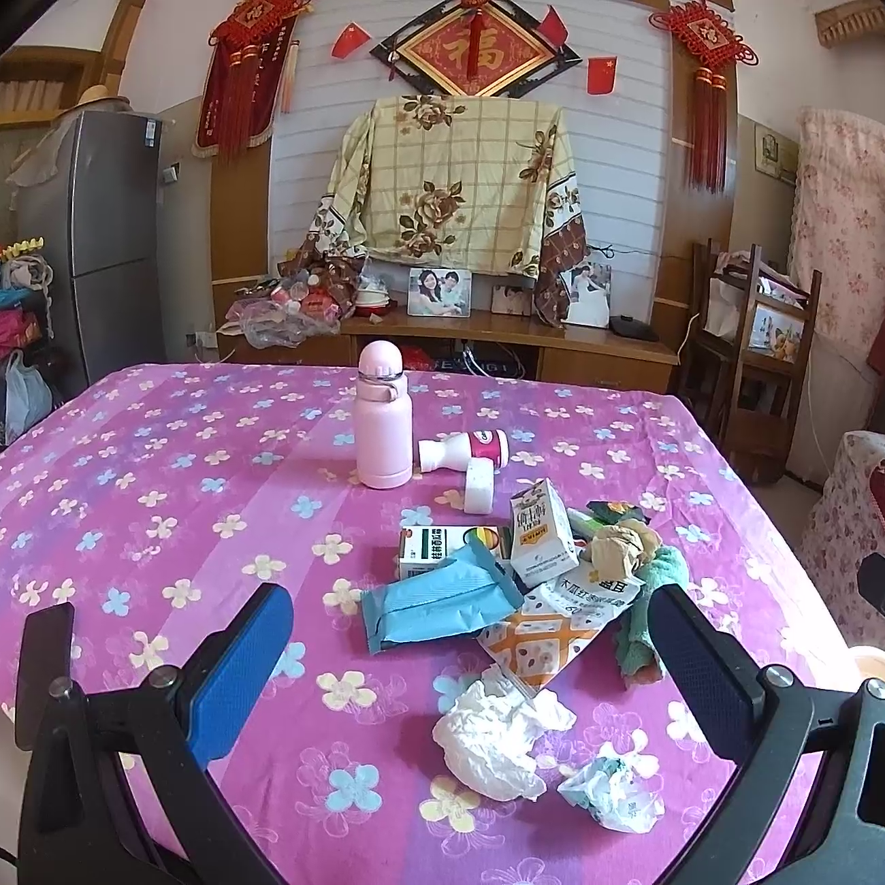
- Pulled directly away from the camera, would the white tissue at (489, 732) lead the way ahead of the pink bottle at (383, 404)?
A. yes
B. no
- B. no
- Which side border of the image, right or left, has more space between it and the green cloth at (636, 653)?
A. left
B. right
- A. left
